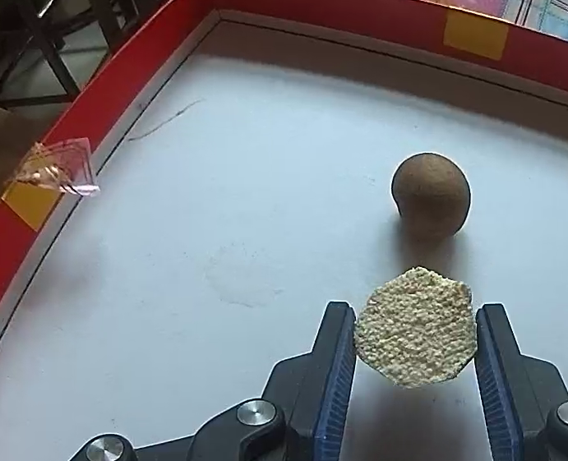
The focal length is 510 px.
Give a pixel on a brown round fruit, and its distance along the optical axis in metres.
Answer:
[430,194], 0.141 metres

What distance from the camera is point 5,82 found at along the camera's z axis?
150.6 centimetres

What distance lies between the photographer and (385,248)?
157 mm

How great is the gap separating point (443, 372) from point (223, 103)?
0.140m

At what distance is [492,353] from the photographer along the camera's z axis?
3.71 inches

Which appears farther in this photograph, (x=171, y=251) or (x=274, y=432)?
(x=171, y=251)

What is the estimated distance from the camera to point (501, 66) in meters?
0.180

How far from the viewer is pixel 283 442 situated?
81mm

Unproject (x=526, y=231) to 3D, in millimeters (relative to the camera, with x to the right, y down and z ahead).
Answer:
(79, 1, 152)

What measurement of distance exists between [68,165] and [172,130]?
0.048 meters

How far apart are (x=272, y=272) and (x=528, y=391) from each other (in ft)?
0.306

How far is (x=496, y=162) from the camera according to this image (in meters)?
0.168

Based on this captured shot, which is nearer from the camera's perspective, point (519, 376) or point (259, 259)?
point (519, 376)

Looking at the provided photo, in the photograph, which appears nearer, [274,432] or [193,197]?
[274,432]

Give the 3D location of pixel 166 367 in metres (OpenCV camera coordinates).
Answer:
(-0.037, 0.041, 0.149)

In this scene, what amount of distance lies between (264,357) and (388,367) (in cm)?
4.7

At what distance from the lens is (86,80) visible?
1.442 metres

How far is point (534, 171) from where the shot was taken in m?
0.163
